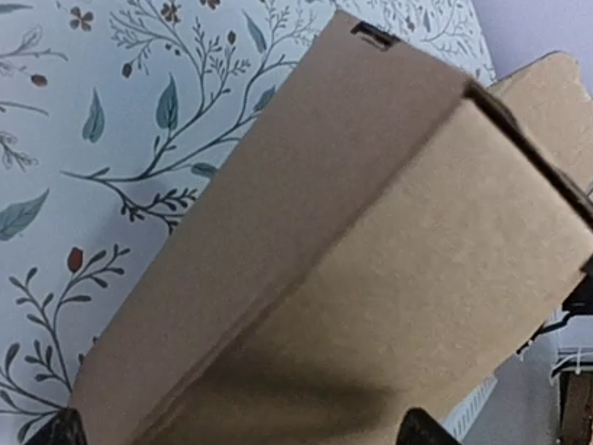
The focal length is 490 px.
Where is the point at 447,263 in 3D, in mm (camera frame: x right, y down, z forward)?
(26, 7, 83)

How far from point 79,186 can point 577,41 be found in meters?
0.73

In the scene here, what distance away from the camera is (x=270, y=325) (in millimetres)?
87

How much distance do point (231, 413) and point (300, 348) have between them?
24 millimetres

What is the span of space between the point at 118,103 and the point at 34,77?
0.05m

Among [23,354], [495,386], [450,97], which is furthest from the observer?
[495,386]

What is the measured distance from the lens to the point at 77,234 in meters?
0.21

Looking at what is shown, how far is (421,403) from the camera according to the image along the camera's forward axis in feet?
0.34

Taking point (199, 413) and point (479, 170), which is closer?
point (479, 170)

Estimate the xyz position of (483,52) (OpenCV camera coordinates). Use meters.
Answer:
(0.279, -0.241, 0.661)

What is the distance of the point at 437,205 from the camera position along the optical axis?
0.08 m

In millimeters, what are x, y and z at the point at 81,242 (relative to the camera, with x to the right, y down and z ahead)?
(-97, 10, 209)

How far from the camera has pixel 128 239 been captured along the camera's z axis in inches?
8.96

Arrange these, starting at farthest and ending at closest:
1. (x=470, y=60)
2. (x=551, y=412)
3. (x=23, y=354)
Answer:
(x=551, y=412), (x=470, y=60), (x=23, y=354)

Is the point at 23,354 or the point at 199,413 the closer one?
the point at 199,413

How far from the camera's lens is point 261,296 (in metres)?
0.09

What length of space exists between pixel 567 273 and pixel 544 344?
2.497 ft

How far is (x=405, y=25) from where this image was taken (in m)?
0.48

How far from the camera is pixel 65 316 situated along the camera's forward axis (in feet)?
0.66

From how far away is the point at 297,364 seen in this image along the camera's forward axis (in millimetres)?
93

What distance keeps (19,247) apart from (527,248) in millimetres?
189

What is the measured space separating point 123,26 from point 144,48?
0.02m

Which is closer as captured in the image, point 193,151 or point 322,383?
point 322,383
